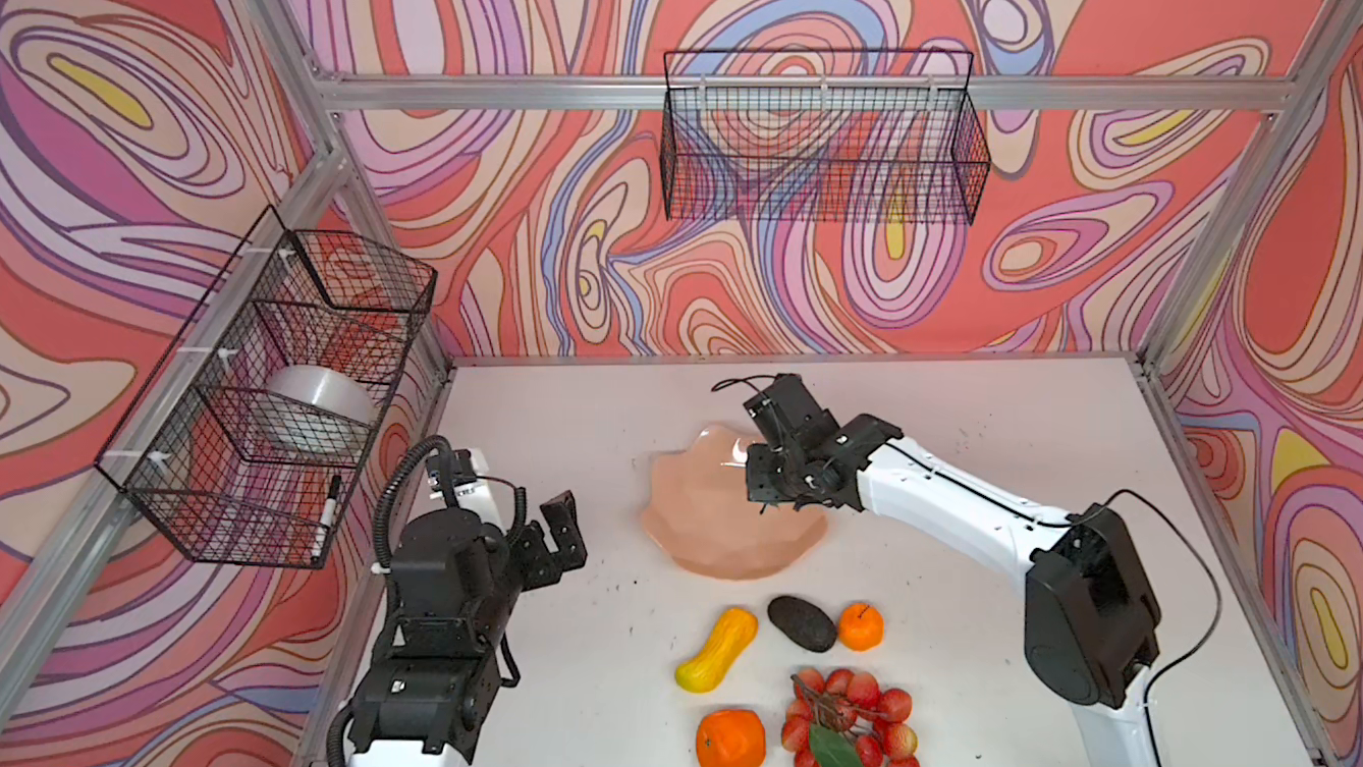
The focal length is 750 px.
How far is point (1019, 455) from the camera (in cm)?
111.1
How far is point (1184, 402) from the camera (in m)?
1.212
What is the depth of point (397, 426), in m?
1.152
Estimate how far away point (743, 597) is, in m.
0.975
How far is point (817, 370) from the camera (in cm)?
126.2
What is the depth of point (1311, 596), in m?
0.918
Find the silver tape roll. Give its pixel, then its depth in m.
(338, 391), 0.756 m
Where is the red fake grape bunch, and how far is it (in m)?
(840, 725), 0.816 m
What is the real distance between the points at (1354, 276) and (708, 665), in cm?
85.8
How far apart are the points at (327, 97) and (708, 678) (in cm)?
83.7
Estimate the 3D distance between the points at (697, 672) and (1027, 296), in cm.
77.8
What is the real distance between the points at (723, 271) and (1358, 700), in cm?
97.5
